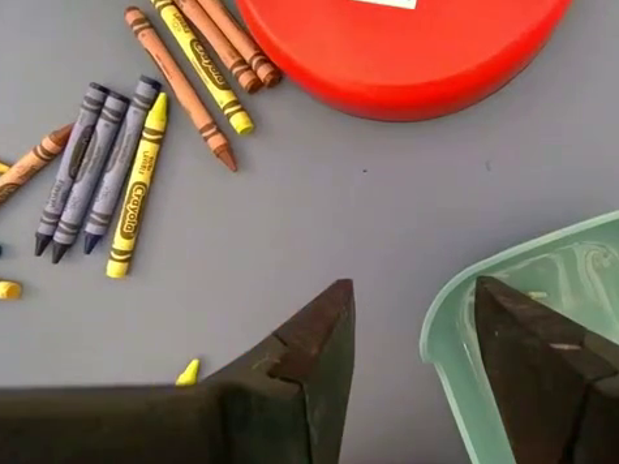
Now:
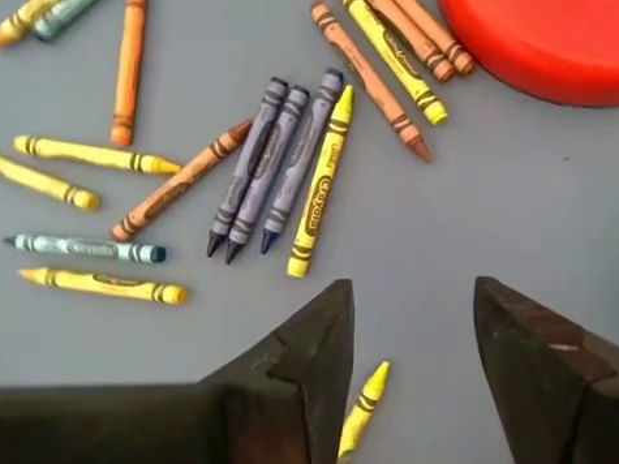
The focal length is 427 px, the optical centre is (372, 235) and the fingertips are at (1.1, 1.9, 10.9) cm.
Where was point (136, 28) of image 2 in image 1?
out of view
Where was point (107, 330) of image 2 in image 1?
out of view
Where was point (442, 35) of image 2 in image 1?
[246, 45]
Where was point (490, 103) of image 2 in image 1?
[298, 113]
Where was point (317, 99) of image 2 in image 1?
[130, 106]
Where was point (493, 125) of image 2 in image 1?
[297, 136]
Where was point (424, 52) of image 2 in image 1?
[228, 62]
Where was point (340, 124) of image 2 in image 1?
[152, 132]
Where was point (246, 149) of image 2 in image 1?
[67, 153]
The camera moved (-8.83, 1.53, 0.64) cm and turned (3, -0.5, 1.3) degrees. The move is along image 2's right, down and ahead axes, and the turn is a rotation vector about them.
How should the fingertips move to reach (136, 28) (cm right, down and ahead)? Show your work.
Match in image 1: out of view, so can't triangulate
Depth ≈ 21.2 cm
Right of the camera ≈ -11.9 cm
Down from the camera ≈ -10.4 cm
From the fingertips = (right, down, depth) - fingertips = (-11.9, -10.4, 21.2) - (1.1, 1.9, 10.9) = (-13.0, -12.3, 10.3) cm
Would the fingertips close on that exact spot? no
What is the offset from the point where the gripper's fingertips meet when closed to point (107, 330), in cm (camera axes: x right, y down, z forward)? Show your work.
Match in image 1: out of view, so can't triangulate
Depth ≈ 21.7 cm
Right of the camera ≈ -13.6 cm
Down from the camera ≈ 4.9 cm
From the fingertips = (right, down, depth) - fingertips = (-13.6, 4.9, 21.7) - (1.1, 1.9, 10.9) = (-14.7, 3.0, 10.8) cm
Would the fingertips close on that exact spot? no
